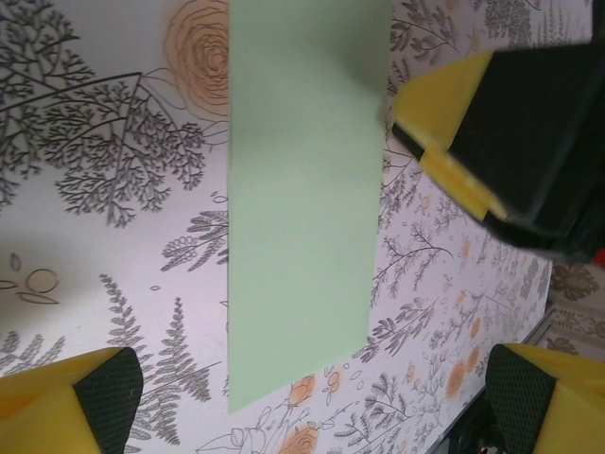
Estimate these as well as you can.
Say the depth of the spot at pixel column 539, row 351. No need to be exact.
8 cm
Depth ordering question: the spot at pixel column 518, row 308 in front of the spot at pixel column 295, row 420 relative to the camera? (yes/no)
no
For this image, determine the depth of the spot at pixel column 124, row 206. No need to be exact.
12 cm
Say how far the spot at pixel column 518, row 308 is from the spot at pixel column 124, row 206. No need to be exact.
51 cm
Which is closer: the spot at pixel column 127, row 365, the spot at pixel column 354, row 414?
the spot at pixel column 127, row 365
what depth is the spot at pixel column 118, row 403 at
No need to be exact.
8 cm
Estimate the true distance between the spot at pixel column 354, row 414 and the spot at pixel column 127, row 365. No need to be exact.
19 cm
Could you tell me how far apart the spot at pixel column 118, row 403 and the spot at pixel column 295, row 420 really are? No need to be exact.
13 cm
